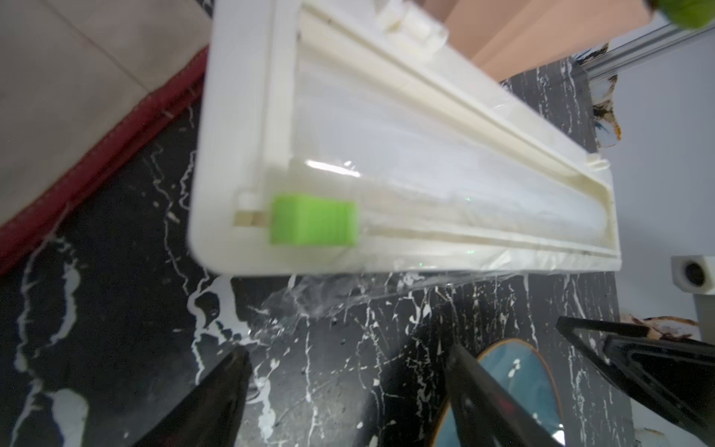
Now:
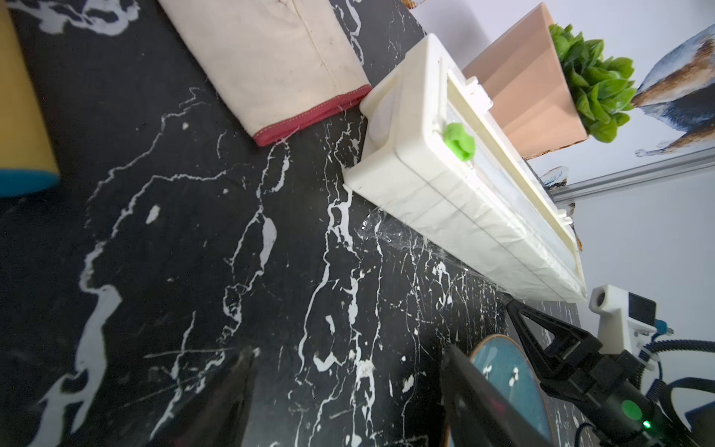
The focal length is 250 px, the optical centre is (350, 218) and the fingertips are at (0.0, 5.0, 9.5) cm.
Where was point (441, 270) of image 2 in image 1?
[411, 279]
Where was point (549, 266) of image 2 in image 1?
[560, 268]
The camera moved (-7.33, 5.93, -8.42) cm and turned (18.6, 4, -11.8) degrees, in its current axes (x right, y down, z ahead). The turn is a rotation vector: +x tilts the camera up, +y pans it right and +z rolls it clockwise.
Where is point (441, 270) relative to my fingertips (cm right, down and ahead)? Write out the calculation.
Same point in image 1: (411, 279)
Lens distortion: small
With the camera's turn undone = (411, 279) rotated by (-18.6, -4, 11.8) degrees = (376, 386)
Shift in y = 386 - 270 = 116 px
Pixels from centre = 386 - 218 = 168 px
Depth = (focal length * move down - pixels from centre * move ahead) / shift = (250 * 5.93 - 168 * (-8.42)) / 116 = (1482.5 - (-1414.56)) / 116 = 2897.06 / 116 = 25.0 cm
Right of the camera: about 9.1 cm
Down from the camera: about 4.8 cm
Offset = (right, down, depth) - fingertips = (9.1, 4.8, 25.0) - (0.0, 5.0, 9.5) = (9.1, -0.2, 15.5) cm
Would the fingertips close on that exact spot? no
